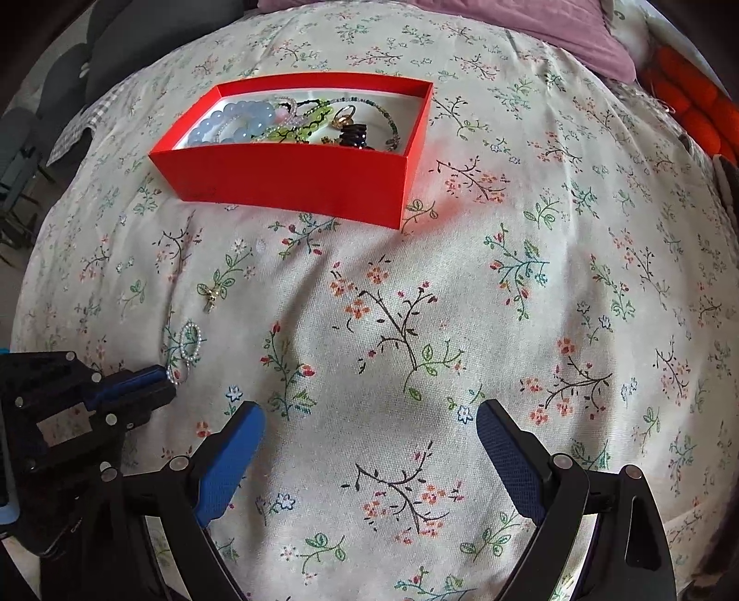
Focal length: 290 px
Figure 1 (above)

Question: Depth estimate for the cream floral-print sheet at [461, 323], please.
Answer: 0.143 meters

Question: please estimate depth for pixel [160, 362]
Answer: 0.143 meters

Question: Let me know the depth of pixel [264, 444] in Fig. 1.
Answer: 0.128 meters

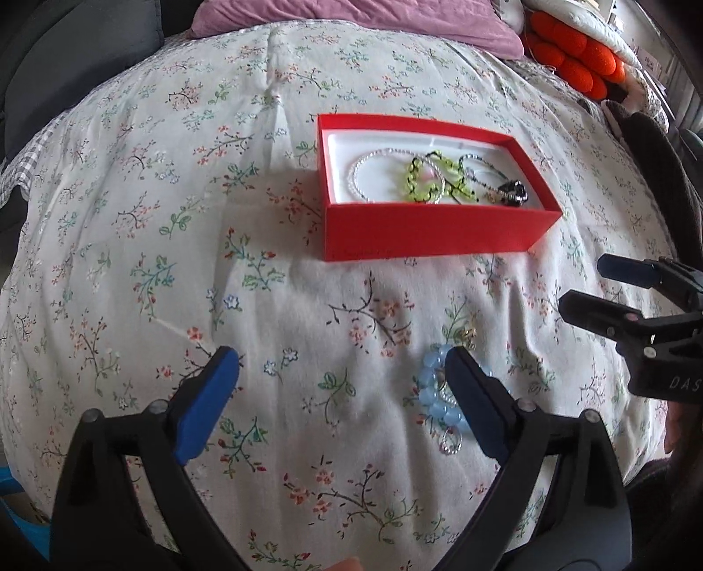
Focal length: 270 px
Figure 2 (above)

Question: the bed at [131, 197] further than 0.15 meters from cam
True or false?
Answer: True

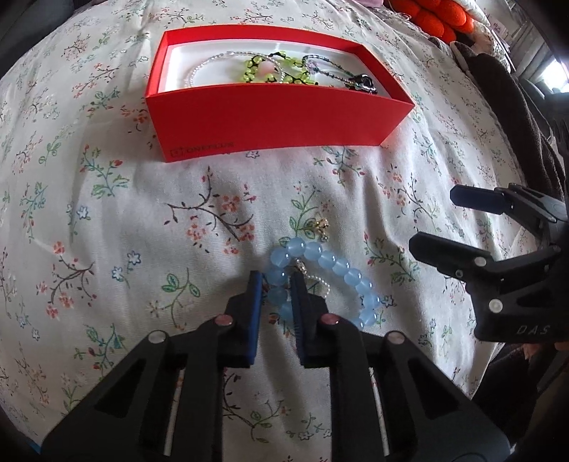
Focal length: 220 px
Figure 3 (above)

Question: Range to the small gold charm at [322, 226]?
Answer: 0.138 meters

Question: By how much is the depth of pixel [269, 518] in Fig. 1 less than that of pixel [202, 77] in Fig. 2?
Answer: 0.139 meters

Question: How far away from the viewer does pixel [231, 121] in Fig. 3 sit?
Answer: 0.112 meters

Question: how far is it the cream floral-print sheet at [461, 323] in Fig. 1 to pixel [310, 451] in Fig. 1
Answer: 0.099 meters

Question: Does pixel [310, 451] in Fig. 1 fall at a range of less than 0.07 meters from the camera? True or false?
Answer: False

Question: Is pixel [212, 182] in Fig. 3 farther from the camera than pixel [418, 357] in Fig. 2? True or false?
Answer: False

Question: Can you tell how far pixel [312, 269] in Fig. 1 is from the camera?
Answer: 0.153 meters

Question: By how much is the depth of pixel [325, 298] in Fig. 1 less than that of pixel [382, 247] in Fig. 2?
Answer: 0.023 meters

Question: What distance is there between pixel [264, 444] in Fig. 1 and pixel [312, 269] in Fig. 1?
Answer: 0.097 meters

